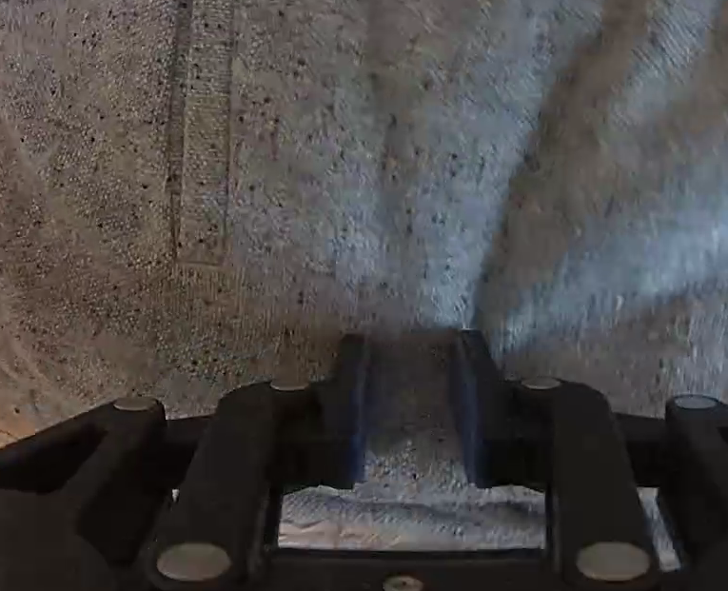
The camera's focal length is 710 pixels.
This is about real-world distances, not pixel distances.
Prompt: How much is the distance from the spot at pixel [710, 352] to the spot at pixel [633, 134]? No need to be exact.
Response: I get 0.05 m.

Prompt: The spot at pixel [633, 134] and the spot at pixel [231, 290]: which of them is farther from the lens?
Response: The farther one is the spot at pixel [231, 290].

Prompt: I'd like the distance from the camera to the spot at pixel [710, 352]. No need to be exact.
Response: It's 0.13 m away.

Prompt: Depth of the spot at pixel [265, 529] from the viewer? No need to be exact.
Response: That's 0.07 m.

